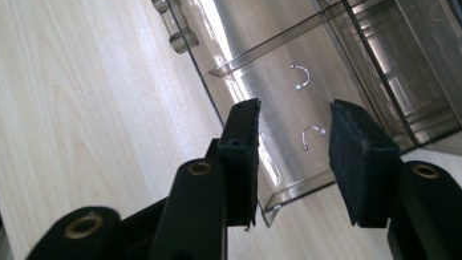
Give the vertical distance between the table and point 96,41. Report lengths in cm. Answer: 0.0 cm
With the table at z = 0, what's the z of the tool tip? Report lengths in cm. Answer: 7.5 cm
